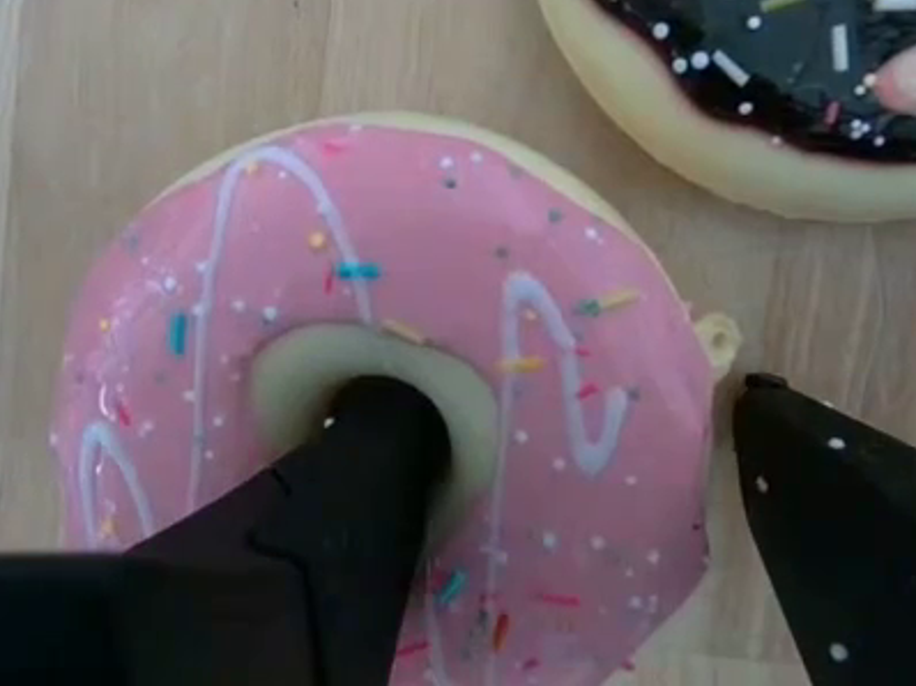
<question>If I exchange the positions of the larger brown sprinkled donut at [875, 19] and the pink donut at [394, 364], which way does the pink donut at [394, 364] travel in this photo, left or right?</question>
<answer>Right.</answer>
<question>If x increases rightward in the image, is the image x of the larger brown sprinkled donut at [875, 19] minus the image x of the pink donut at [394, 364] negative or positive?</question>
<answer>Positive.</answer>
